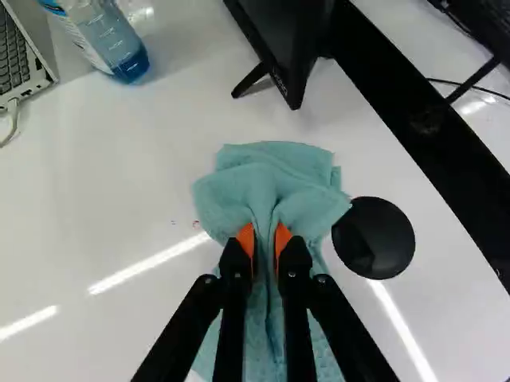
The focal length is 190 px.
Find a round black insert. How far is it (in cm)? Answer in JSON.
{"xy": [374, 243], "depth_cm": 20.4}
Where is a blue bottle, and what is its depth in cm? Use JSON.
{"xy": [98, 28], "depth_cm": 19.9}
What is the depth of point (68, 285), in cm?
20.1
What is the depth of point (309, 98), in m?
0.25
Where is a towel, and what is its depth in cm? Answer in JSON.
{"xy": [264, 183], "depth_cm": 17.9}
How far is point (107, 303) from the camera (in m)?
0.20
